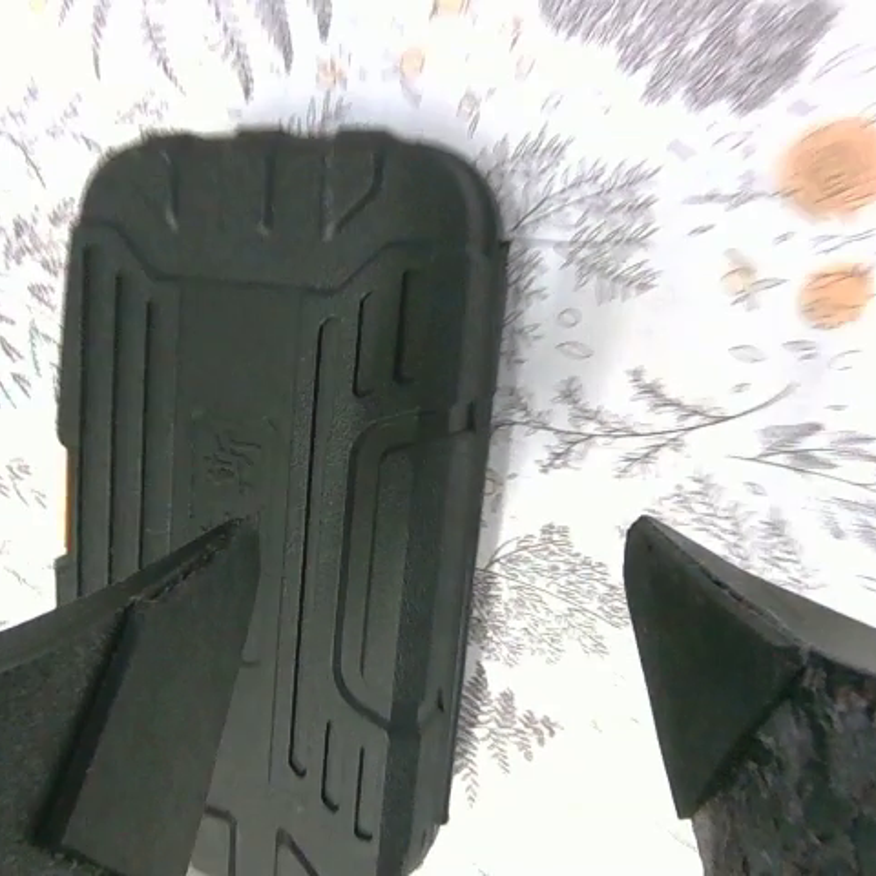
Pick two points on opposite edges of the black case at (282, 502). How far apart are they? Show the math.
Actual size ~ 13.6 cm
Endpoints: (69, 491), (479, 514)
Size in the image = sqrt((479 - 69)**2 + (514 - 491)**2) = 411 px
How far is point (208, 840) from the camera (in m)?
0.236
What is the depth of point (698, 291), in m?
0.233
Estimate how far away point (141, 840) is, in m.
0.094
